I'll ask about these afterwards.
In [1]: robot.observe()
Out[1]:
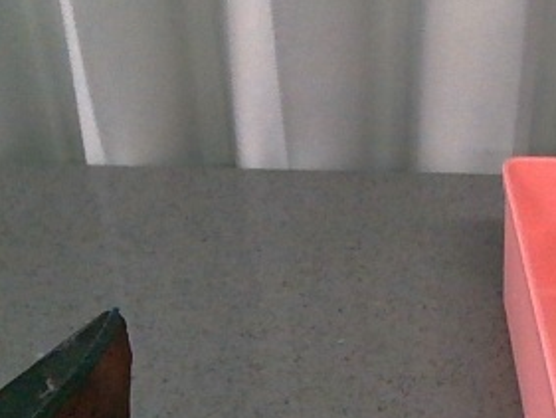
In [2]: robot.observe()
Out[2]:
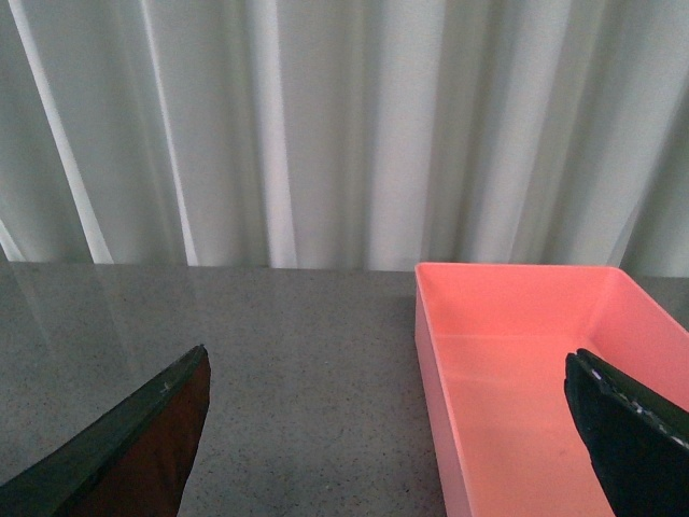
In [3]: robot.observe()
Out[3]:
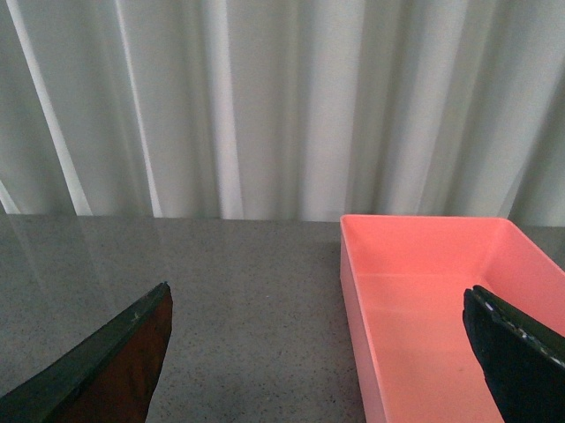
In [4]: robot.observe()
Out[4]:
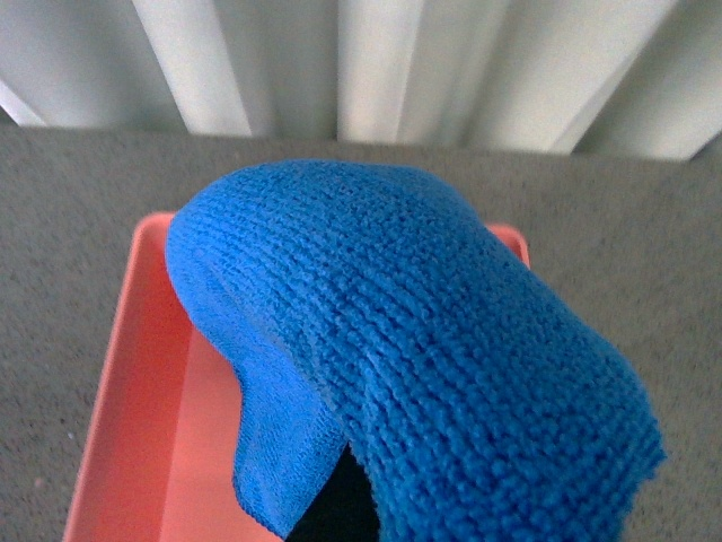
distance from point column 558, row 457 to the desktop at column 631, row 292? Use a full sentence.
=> The distance from point column 558, row 457 to the desktop at column 631, row 292 is 40.8 cm.
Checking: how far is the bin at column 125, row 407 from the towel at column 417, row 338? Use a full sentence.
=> The Euclidean distance from the bin at column 125, row 407 to the towel at column 417, row 338 measures 24.1 cm.
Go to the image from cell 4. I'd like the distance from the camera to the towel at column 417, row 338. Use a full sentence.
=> The towel at column 417, row 338 sits 6.8 cm from the camera.
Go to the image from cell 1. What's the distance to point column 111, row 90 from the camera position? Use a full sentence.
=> Measured from the camera, point column 111, row 90 is 70.3 cm away.
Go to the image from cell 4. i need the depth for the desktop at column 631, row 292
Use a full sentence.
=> The desktop at column 631, row 292 lies at roughly 40.5 cm from the camera.
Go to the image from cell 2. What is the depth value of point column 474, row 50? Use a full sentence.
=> The z-distance from the camera to point column 474, row 50 is 56.8 cm.
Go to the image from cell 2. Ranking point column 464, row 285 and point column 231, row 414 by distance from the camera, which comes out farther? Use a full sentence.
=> Of the two, point column 464, row 285 and point column 231, row 414, the farther is point column 464, row 285.
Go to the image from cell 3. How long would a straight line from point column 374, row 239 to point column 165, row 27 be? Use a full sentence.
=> Point column 374, row 239 and point column 165, row 27 are 46.6 cm apart.
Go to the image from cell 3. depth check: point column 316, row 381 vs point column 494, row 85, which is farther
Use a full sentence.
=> Of point column 316, row 381 and point column 494, row 85, the one with the larger depth is point column 494, row 85.
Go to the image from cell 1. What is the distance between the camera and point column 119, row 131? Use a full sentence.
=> From where the picture was taken, point column 119, row 131 is about 72.9 cm away.
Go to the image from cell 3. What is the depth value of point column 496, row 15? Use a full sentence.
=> Along the camera's viewing axis, point column 496, row 15 is 53.5 cm out.
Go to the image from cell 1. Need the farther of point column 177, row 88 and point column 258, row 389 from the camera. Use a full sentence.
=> In terms of distance to the camera, between point column 177, row 88 and point column 258, row 389 the larger belongs to point column 177, row 88.
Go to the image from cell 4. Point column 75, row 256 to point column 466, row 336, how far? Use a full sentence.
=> The actual distance between point column 75, row 256 and point column 466, row 336 is close to 41.1 cm.
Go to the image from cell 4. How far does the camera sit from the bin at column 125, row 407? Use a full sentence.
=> Seen from the camera, the bin at column 125, row 407 lies at a depth of 25.2 cm.
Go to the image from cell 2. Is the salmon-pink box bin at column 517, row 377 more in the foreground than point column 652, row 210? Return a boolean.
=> True
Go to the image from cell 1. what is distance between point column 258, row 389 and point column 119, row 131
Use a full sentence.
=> Point column 119, row 131 lies at a distance from point column 258, row 389 of about 32.2 cm.
